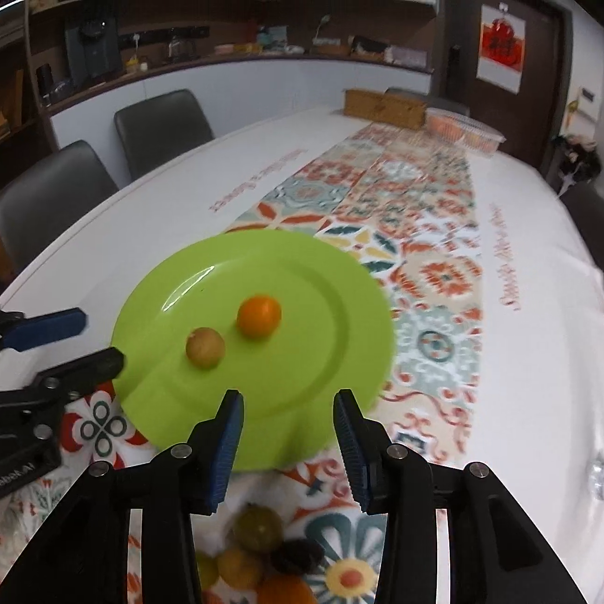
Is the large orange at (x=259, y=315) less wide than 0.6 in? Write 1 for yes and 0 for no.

0

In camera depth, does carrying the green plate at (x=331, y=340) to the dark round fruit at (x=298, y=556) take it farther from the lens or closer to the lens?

closer

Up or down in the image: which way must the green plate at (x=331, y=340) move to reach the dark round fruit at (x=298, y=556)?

down

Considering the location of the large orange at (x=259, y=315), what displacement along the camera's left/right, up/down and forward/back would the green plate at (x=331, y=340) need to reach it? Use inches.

left: 2 in / up: 1 in / back: 0 in

